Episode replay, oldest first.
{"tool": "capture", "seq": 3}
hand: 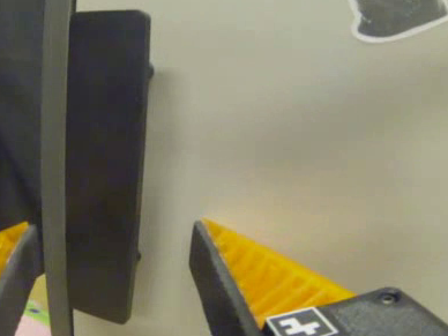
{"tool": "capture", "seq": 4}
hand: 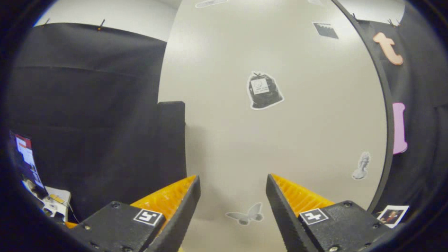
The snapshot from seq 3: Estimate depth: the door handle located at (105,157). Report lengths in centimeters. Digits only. 12.5
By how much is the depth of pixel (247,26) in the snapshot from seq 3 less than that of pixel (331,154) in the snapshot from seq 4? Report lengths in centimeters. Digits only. 2.6
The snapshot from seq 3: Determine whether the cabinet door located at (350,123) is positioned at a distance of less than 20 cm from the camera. yes
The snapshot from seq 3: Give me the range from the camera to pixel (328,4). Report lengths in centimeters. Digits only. 12.4
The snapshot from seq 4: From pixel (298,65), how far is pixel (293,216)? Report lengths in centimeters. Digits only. 20.5
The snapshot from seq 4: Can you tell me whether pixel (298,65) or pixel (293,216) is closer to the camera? pixel (293,216)
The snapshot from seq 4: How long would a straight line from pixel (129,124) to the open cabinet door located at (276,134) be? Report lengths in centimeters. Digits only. 74.7
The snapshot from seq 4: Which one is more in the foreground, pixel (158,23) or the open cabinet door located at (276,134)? open cabinet door located at (276,134)
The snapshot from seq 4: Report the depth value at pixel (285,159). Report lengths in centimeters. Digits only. 17.5
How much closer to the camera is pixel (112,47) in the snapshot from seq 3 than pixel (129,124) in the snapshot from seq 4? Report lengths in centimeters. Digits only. 57.0
